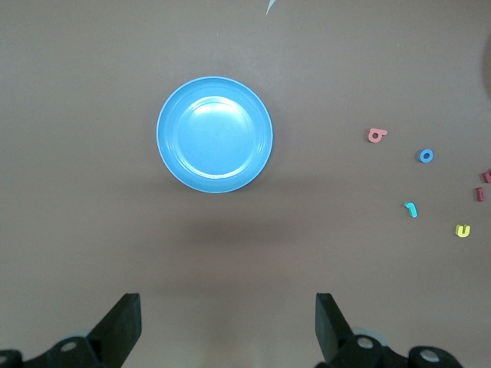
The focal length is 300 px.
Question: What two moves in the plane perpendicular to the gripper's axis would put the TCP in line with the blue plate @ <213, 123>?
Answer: 0.050 meters to the left, then 0.143 meters up

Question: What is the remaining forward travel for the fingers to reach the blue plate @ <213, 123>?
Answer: approximately 0.367 meters

